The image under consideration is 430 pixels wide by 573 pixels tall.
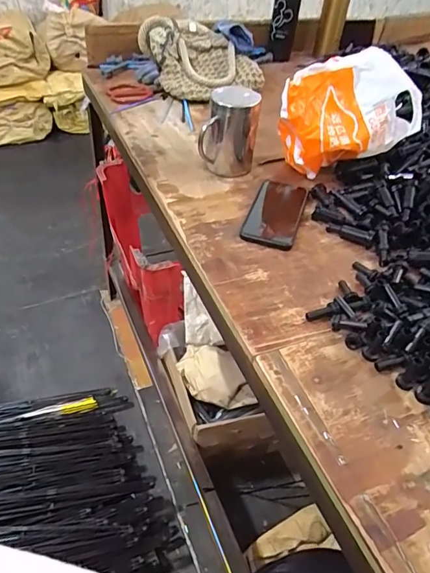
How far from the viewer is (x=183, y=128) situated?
85.7 centimetres

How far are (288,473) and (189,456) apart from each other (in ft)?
0.949

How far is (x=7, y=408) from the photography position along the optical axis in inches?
46.31

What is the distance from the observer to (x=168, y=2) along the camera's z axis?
7.753 ft

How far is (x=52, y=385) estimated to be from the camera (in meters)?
1.255

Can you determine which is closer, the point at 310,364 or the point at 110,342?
the point at 310,364

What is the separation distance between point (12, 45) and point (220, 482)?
1940mm

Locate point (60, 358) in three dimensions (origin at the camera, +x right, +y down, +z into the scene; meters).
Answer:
(-0.475, 0.223, 1.348)

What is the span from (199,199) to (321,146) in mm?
197

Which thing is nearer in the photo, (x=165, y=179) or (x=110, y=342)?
(x=165, y=179)

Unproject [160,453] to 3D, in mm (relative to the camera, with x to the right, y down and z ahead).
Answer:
(-141, 429, 1134)

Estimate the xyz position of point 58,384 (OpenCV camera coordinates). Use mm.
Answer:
(-448, 280, 1253)

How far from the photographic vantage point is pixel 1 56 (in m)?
1.902

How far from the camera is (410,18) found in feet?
4.199

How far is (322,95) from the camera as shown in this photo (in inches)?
26.46

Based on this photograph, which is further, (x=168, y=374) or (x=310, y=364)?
(x=168, y=374)

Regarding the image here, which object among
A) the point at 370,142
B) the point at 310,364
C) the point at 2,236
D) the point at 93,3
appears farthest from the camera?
the point at 93,3

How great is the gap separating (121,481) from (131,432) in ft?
0.494

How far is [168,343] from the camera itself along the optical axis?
43.75 inches

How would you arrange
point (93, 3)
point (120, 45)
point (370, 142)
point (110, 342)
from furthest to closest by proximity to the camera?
point (93, 3) → point (110, 342) → point (120, 45) → point (370, 142)

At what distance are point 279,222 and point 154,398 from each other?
0.681 meters

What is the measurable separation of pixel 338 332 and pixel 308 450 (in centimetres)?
15.4

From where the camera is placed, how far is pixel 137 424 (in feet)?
3.922
